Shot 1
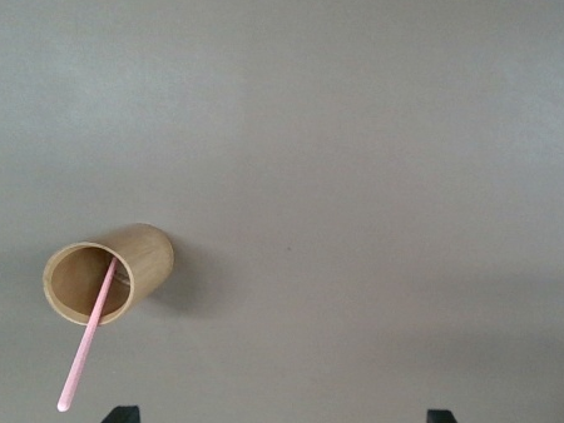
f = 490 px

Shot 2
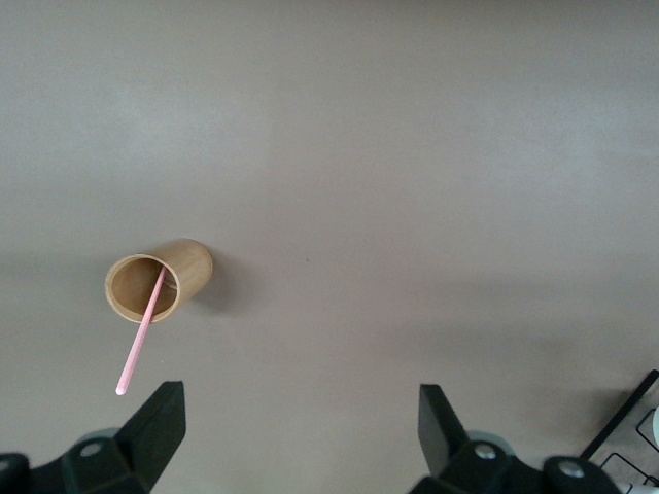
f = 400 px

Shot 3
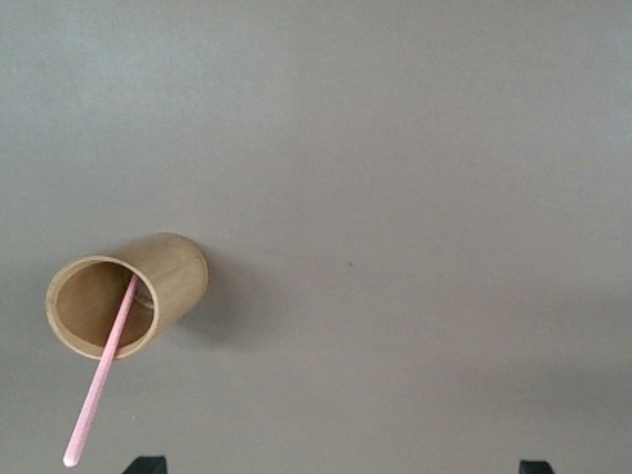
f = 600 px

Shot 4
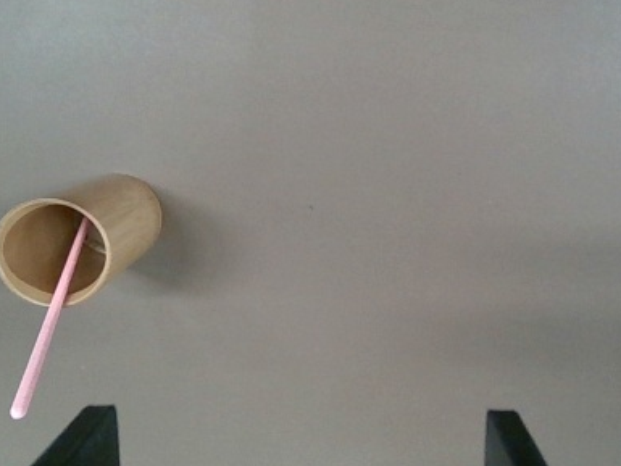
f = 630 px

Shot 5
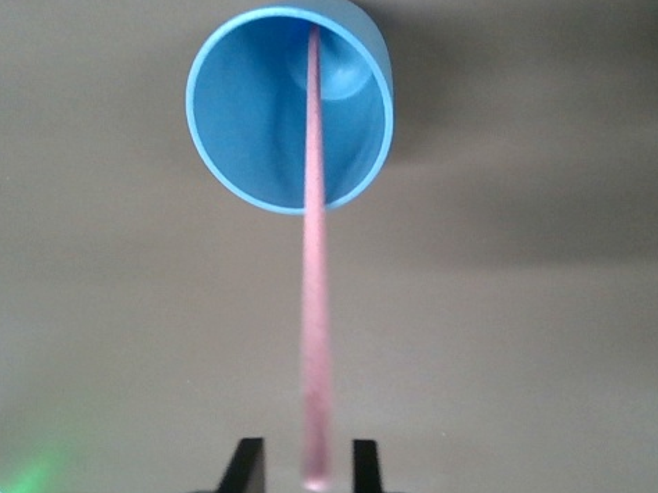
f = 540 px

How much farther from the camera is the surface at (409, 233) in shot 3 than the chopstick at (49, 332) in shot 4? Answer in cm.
11.5 centimetres.
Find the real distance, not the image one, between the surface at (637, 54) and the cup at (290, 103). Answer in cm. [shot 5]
17.4 centimetres.
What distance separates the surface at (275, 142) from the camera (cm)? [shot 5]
26.2 centimetres.
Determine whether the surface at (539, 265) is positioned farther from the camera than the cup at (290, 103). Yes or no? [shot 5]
Yes.
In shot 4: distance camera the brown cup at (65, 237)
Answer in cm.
53.3 centimetres.
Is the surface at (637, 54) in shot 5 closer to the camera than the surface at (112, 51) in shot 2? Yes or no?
Yes.
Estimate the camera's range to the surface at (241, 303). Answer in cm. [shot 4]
57.9 centimetres.
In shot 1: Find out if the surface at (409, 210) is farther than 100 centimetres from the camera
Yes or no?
No.
